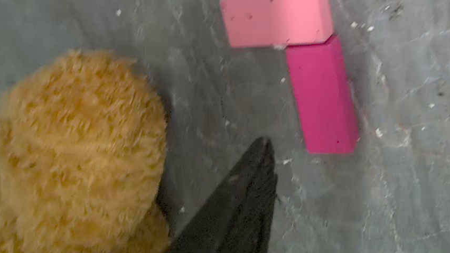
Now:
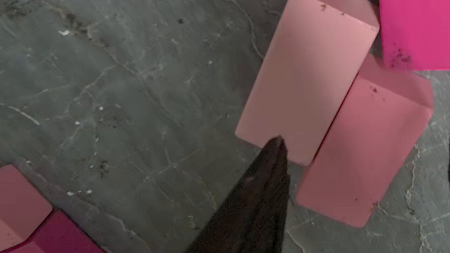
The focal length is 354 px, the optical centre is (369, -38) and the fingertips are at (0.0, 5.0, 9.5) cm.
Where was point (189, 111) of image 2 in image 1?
out of view
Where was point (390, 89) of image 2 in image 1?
out of view
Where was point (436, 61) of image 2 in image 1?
out of view
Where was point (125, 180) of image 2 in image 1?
[407, 29]
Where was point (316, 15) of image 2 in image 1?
out of view
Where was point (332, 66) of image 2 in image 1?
out of view
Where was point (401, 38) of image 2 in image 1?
out of view
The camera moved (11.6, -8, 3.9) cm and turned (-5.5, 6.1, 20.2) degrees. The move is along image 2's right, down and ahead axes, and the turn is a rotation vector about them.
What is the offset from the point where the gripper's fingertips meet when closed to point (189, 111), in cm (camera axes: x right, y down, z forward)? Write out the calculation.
In image 1: out of view, so can't triangulate
Depth ≈ 14.3 cm
Right of the camera ≈ -7.3 cm
Down from the camera ≈ 5.7 cm
Offset = (right, down, depth) - fingertips = (-7.3, 5.7, 14.3) - (0.0, 5.0, 9.5) = (-7.3, 0.7, 4.8) cm
If I closed now, would that point be between the fingertips? no
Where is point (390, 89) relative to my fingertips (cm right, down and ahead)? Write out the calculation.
In image 1: out of view, so can't triangulate
Depth ≈ 11.8 cm
Right of the camera ≈ 0.7 cm
Down from the camera ≈ 4.0 cm
Offset = (right, down, depth) - fingertips = (0.7, 4.0, 11.8) - (0.0, 5.0, 9.5) = (0.7, -1.0, 2.3) cm
If I closed now, would that point be between the fingertips? no
